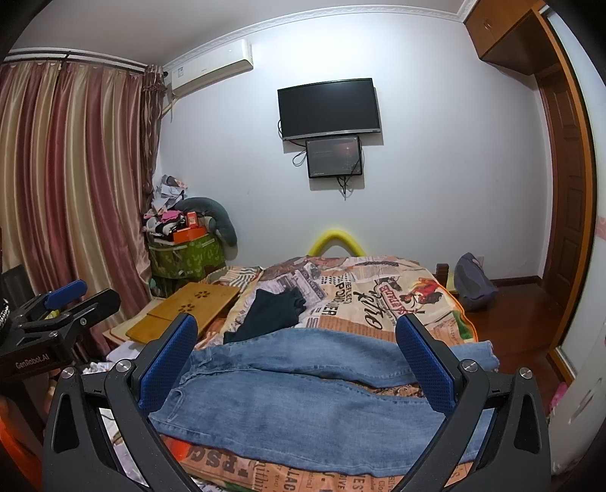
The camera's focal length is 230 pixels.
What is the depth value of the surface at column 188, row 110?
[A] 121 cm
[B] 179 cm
[B]
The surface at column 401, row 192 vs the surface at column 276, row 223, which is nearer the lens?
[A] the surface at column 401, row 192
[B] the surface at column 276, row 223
[A]
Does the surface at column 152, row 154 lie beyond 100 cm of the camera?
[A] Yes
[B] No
[A]
